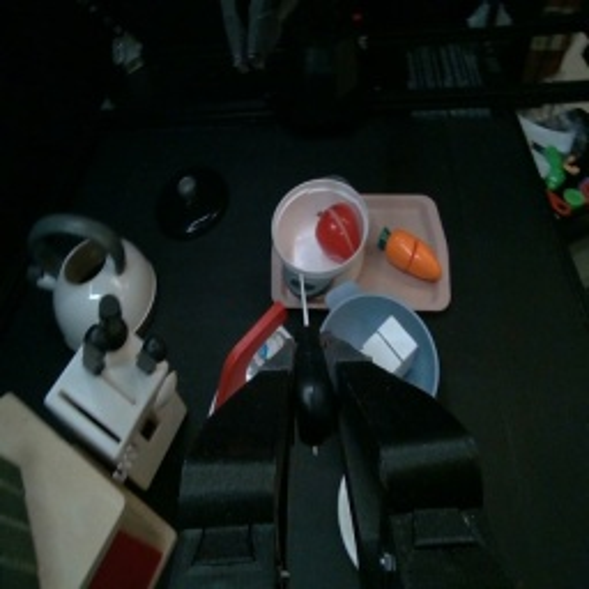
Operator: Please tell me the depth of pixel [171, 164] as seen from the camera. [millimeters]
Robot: Roughly 601 millimeters from the viewpoint.
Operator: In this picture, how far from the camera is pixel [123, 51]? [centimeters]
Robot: Looks like 77.1 centimeters.
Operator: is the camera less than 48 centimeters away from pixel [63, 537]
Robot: yes
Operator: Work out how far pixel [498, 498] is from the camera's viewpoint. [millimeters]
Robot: Looks like 335 millimeters.
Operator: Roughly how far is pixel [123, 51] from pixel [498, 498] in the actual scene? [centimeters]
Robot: Just about 89.4 centimeters.
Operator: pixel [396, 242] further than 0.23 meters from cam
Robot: yes
